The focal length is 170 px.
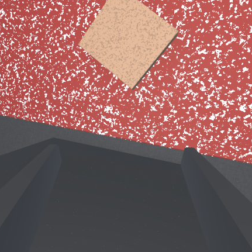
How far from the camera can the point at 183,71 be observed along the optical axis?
29.4 cm

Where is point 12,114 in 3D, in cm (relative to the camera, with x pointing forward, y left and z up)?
(36.3, 25.4, 2.6)

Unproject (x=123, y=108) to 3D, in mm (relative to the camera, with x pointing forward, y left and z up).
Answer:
(319, 6, 33)

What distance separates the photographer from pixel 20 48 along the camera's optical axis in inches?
13.33

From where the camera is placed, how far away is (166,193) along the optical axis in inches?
32.31

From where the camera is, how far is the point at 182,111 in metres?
0.303

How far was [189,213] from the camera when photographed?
69.5 cm

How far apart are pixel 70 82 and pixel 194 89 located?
23.1cm

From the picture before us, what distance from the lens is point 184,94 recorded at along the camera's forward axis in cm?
29.9

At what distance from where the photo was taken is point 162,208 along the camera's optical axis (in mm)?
697

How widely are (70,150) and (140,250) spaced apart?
829 millimetres

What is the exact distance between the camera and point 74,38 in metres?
0.317

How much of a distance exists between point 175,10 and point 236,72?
142mm

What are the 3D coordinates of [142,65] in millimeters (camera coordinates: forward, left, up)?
(282, -27, 101)

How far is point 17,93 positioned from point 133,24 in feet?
0.909

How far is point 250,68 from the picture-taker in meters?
0.278
